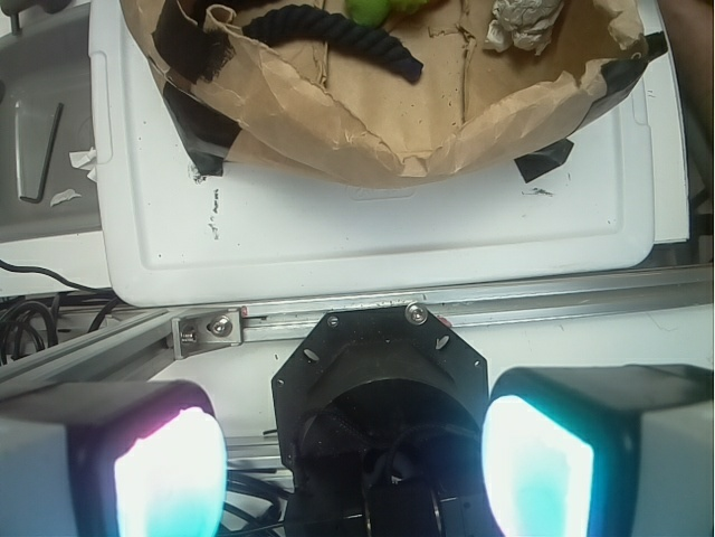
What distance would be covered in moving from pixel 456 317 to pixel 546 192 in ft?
0.38

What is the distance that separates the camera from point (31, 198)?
11.67 inches

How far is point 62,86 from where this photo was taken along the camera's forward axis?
0.946 feet

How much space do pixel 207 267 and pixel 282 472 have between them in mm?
179

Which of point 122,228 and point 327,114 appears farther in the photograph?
point 122,228

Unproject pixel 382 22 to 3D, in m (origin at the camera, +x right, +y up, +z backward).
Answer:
(0.031, 0.181, -0.259)

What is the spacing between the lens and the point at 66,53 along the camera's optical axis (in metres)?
0.29

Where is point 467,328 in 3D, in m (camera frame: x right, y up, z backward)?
(0.097, -0.041, -0.278)

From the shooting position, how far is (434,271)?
0.909ft

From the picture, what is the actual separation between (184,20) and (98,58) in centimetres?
20.1

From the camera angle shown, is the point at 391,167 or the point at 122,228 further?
the point at 122,228

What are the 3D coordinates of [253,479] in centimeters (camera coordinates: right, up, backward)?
(-7.2, -17.2, -30.1)

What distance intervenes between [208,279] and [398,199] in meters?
0.15

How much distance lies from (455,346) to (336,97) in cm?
20.2

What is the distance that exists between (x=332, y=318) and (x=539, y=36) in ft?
0.81

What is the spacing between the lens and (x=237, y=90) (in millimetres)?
153

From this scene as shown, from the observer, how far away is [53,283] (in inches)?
11.69

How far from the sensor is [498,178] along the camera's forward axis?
0.27 m

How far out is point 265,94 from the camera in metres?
0.15

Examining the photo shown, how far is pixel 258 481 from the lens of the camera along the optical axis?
0.30 m

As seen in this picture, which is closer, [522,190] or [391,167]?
[391,167]
